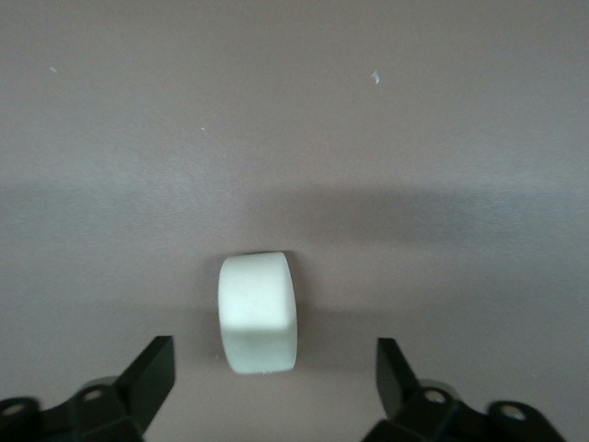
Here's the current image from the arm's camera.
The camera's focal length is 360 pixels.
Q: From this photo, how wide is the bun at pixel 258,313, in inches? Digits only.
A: 1.4
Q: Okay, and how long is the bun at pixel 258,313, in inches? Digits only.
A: 2.3
